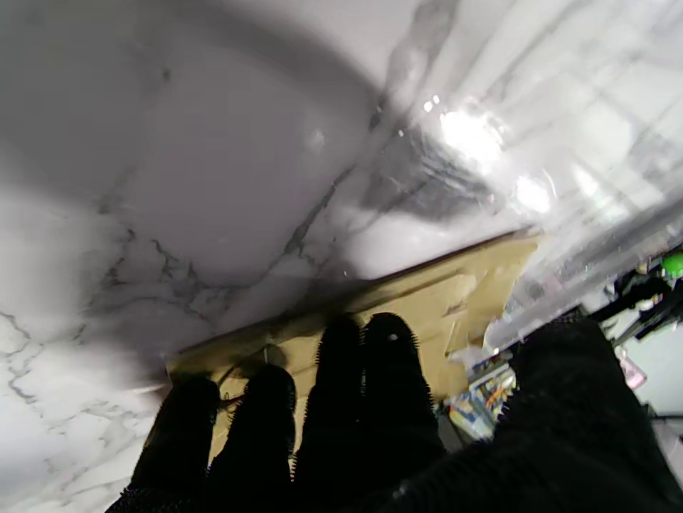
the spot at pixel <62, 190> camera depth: 6.2 cm
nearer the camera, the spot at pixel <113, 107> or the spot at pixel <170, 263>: the spot at pixel <113, 107>
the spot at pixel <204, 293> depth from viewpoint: 10.9 cm
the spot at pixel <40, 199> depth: 6.1 cm
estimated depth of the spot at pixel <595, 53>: 10.7 cm
